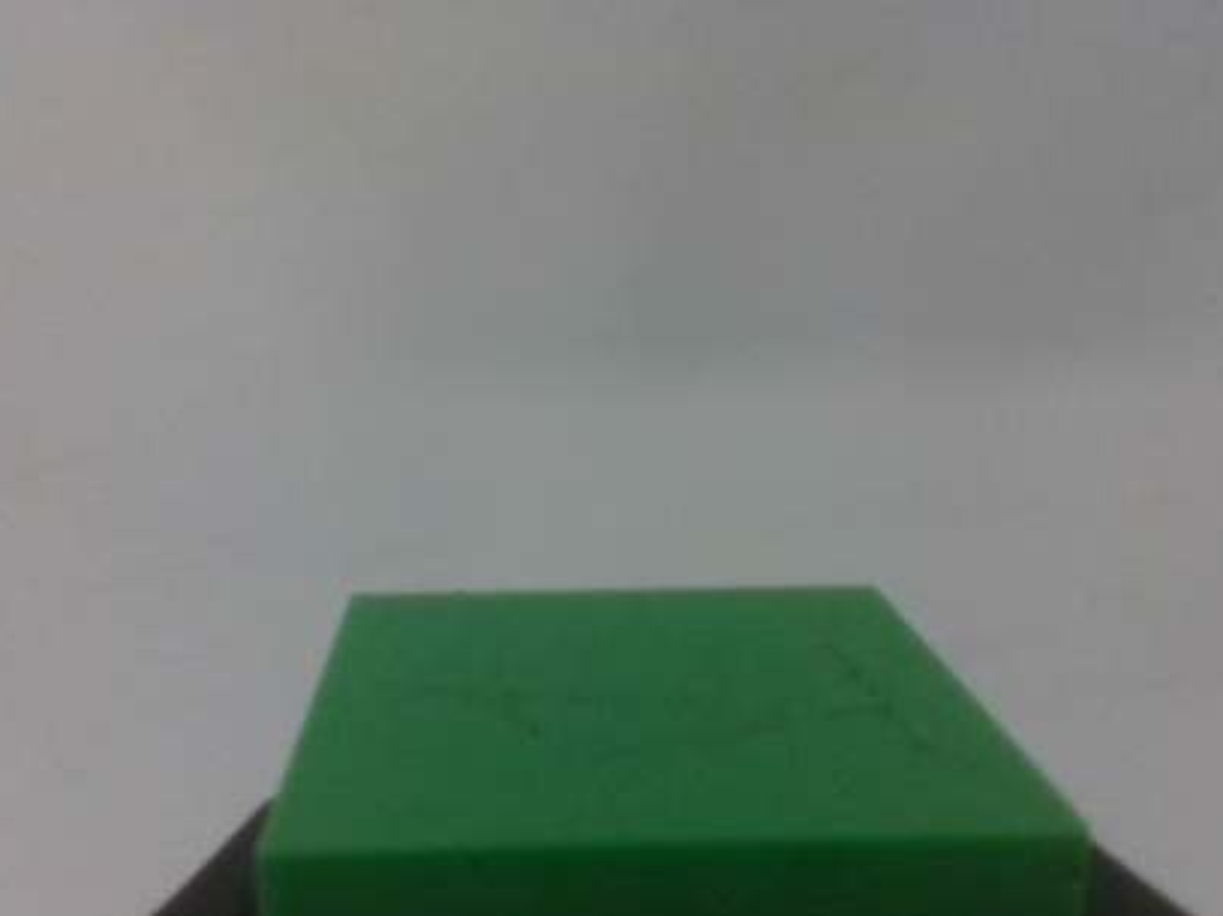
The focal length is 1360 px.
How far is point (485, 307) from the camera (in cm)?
19.6
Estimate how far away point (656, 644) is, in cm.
12.9
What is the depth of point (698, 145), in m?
0.194
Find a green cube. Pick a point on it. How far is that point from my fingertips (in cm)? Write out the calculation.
Where the fingertips would meet: at (636, 895), depth ≈ 11.9 cm
Green cube: at (668, 845), depth ≈ 9.0 cm
Forward = object depth - fingertip depth = 9.0 - 11.9 = -2.9 cm
Right of the fingertips ≈ 0.1 cm
Down from the fingertips ≈ -1.1 cm
Total distance = √(forward² + right² + down²) = √((-2.9)² + 0.1² + (-1.1)²) = 3.1 cm
